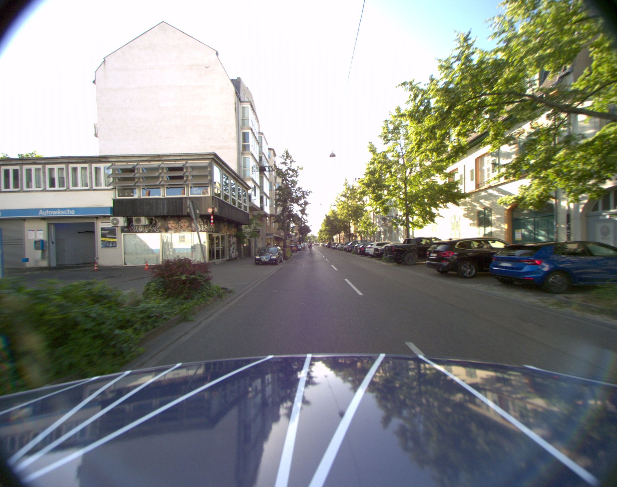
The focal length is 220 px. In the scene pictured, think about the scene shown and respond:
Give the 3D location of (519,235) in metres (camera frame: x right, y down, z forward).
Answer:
(12.89, -0.65, 13.28)

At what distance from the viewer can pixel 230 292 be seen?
7.73 metres

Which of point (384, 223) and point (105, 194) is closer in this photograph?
point (105, 194)

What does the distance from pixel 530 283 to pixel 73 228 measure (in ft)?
86.6

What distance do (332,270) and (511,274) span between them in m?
8.02

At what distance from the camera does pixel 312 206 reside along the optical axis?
3116 cm

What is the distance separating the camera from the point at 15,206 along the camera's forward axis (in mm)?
13882

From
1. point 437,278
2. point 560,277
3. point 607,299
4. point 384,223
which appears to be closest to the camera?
point 607,299

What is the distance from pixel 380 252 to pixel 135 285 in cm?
1681

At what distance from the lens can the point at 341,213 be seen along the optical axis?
42.3m

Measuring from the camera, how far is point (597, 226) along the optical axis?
31.7 feet

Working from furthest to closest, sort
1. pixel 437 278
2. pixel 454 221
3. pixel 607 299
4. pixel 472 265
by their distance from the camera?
pixel 454 221
pixel 437 278
pixel 472 265
pixel 607 299

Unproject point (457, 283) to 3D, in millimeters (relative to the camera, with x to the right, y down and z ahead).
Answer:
(5904, 1493, 8663)

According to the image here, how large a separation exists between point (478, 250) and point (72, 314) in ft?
38.1

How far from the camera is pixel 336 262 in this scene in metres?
18.6

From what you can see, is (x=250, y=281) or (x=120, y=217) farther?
(x=120, y=217)

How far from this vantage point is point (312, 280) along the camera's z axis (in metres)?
9.73

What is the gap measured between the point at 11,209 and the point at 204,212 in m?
12.4

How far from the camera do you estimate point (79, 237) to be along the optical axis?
16903mm

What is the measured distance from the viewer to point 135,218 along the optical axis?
13.9 m

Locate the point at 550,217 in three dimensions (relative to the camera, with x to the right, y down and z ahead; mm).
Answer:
(12830, -1501, 11526)

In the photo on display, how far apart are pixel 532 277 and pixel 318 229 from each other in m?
71.9

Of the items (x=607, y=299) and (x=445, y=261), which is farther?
(x=445, y=261)
